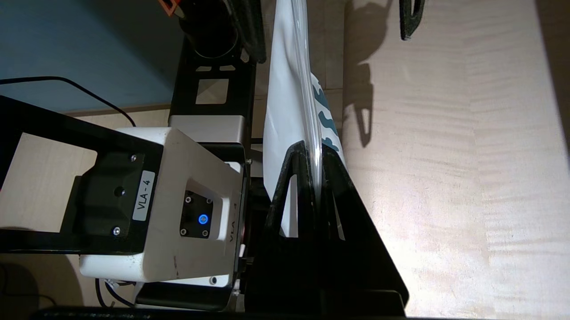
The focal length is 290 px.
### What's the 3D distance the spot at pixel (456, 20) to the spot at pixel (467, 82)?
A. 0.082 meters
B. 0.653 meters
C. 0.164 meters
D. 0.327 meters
A.

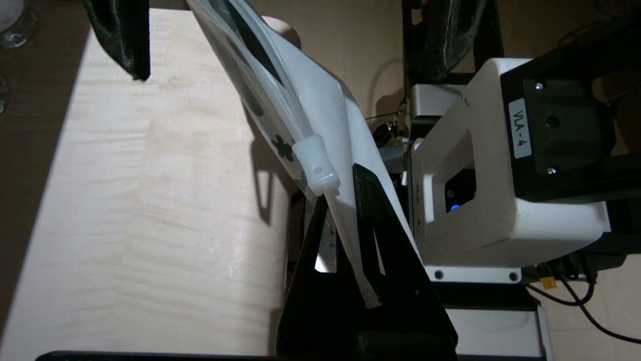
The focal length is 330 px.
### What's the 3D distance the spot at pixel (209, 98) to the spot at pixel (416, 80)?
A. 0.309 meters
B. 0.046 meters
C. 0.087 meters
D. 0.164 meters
A.

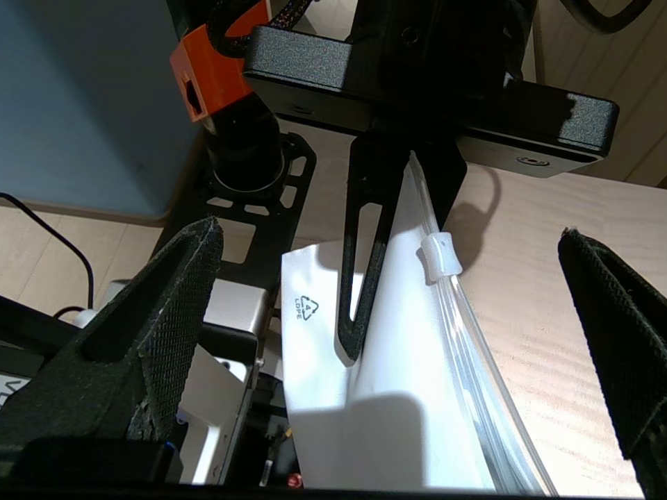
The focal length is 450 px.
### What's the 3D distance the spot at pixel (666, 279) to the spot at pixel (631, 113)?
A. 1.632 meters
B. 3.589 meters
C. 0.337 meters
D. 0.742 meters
D.

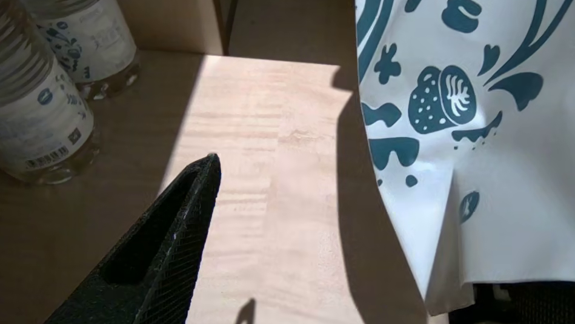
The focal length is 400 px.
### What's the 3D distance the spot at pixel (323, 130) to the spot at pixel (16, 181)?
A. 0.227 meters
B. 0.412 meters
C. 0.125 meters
A.

